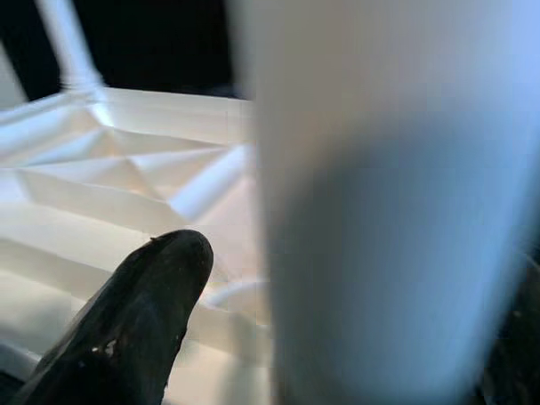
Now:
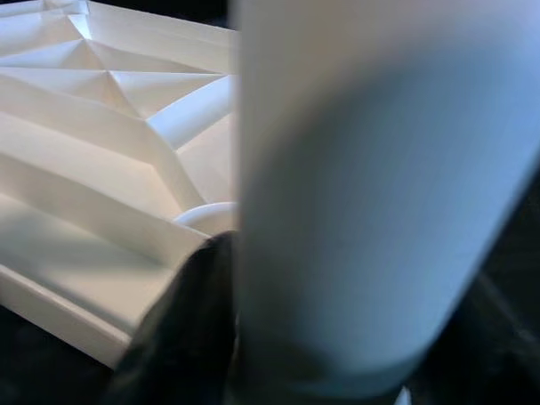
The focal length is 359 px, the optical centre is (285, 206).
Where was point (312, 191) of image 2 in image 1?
[328, 326]
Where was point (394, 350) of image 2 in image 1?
out of view
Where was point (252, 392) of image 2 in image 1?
out of view
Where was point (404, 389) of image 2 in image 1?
out of view
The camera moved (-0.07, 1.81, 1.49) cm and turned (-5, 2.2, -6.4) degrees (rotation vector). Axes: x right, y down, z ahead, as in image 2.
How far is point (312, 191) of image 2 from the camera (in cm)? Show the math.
Match in image 1: (328, 326)
Lens distortion: small
With the camera's turn undone = (328, 326) rotated by (5, -2.2, 6.4) degrees = (302, 295)
Shift in y = 295 - 191 = 104 px
Pixels from centre = 295 - 206 = 89 px
Depth = (focal length × move down - pixels from centre × move ahead) / shift = (359 × 1.81 - 89 × 1.49) / 104 = (649.79 - 132.61) / 104 = 517.18 / 104 = 5.0 cm
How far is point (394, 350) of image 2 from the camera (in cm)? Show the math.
Match in image 1: out of view, so can't triangulate
Depth by eye ≈ 5.6 cm
